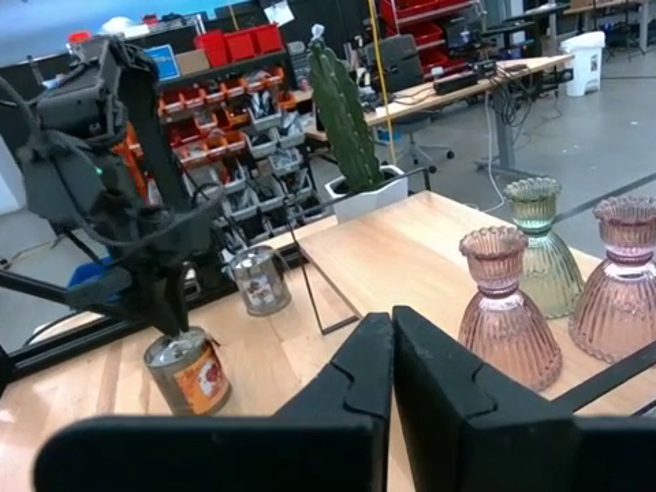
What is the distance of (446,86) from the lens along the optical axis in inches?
101.44

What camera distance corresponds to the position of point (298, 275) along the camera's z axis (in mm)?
812

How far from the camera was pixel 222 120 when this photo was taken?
93.75 inches

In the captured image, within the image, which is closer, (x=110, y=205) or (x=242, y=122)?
(x=110, y=205)

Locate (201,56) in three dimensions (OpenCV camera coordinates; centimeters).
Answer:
(-62.0, -92.9, 220.7)

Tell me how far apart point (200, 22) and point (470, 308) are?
3.780 metres

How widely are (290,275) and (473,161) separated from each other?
300.6 cm

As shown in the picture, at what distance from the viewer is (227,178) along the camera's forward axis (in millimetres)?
2458

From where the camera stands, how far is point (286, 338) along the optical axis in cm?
64.5

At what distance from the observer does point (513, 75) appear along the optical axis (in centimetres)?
256.1

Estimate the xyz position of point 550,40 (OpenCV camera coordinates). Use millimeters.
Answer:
(2272, -2105, 4437)

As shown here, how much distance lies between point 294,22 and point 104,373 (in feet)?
14.432

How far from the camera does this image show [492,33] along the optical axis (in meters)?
3.592

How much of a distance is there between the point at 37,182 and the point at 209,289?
17.13 inches

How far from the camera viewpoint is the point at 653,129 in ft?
10.409

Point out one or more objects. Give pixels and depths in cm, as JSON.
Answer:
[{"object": "vases", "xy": [559, 286], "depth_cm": 32.3}]

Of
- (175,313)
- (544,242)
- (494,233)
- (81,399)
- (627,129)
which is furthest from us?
(627,129)

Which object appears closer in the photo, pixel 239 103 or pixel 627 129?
pixel 239 103
